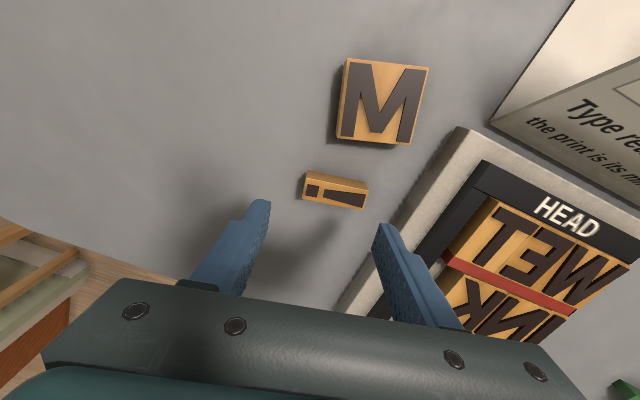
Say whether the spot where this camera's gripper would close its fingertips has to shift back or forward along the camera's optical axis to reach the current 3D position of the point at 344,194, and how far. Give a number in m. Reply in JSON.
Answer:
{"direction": "forward", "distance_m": 0.040}

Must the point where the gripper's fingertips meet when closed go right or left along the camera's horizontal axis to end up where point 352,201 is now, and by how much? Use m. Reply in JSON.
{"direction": "right", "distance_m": 0.023}

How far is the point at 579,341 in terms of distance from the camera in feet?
0.942

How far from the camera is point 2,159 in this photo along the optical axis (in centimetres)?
20.7

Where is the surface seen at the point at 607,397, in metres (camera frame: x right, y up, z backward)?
(0.378, -0.260, -0.329)

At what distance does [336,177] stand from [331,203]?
2.3cm

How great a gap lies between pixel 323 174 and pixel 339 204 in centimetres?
2.9

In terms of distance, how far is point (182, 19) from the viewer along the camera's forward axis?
0.549ft

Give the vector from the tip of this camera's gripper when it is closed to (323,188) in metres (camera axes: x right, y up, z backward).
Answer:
(0.001, 0.025, -0.041)

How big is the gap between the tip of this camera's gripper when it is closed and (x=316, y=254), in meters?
0.098

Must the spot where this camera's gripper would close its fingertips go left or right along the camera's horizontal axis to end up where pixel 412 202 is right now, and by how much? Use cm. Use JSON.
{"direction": "right", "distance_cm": 7.5}

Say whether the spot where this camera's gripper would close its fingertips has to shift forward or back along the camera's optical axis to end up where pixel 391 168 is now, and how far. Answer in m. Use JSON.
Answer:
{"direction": "forward", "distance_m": 0.055}

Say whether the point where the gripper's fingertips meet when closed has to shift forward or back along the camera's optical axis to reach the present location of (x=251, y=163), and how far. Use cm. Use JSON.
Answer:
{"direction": "forward", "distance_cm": 5.5}

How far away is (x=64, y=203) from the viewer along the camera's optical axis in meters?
0.223

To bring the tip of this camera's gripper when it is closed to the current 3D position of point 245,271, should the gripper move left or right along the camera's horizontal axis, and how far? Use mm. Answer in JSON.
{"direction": "left", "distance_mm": 31}

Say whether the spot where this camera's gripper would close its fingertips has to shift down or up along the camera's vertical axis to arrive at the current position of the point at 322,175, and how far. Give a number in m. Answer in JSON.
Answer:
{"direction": "up", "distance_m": 0.036}

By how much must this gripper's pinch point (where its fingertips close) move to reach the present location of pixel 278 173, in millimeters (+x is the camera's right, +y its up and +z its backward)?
(-37, 38, -58)

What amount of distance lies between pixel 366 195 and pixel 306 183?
4.7cm

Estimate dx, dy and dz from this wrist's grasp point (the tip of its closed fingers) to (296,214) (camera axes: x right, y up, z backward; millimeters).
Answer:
(-23, 3, -73)

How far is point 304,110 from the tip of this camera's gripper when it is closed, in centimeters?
9.3
